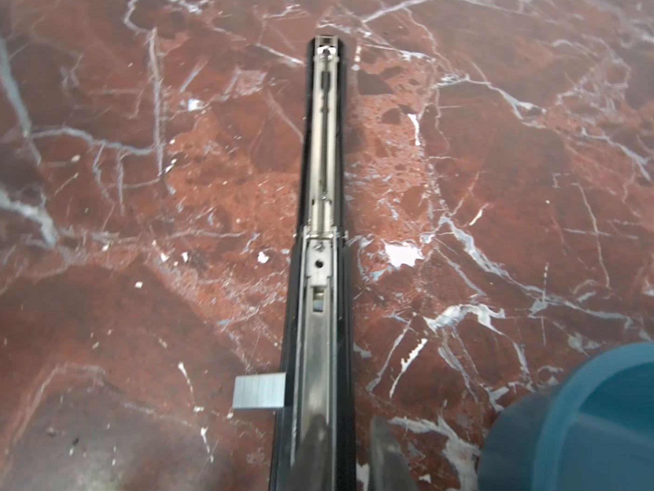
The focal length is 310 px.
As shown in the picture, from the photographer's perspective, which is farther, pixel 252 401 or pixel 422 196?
pixel 422 196

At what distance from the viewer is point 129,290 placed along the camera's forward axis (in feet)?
0.556

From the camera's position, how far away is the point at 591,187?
192 millimetres

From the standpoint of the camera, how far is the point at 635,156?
202 mm

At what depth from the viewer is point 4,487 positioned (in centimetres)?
13.4

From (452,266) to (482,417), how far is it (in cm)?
7.1

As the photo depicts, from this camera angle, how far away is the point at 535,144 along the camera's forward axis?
20.7cm

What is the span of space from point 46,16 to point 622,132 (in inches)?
17.76

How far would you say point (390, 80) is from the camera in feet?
0.771

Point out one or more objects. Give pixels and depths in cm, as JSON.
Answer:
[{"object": "staple strip", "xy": [259, 391], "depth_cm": 14.0}]

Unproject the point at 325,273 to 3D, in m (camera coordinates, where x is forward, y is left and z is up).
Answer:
(0.140, 0.000, -0.012)

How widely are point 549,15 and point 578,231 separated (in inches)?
8.25

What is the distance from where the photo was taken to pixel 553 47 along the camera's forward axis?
0.250 meters

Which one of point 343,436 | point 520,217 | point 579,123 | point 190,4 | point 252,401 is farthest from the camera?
point 190,4

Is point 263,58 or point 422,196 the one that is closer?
point 422,196

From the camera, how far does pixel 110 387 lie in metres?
0.150

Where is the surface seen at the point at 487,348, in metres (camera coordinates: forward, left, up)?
(0.152, -0.081, -0.049)

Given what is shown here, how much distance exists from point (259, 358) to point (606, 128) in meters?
0.272
